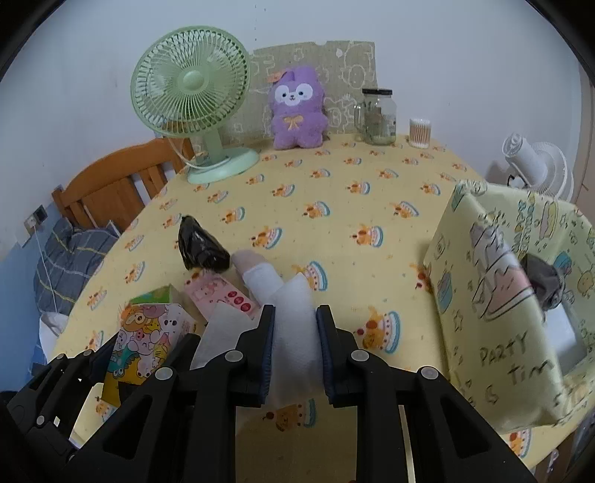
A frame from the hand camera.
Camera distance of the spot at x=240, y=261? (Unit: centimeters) 22.1
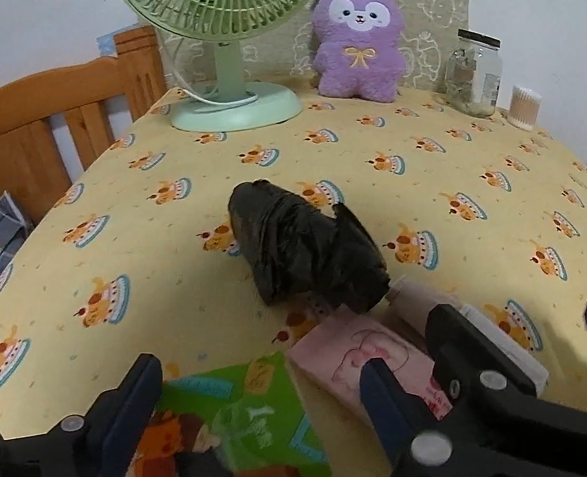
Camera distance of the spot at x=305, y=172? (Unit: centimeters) 27.0
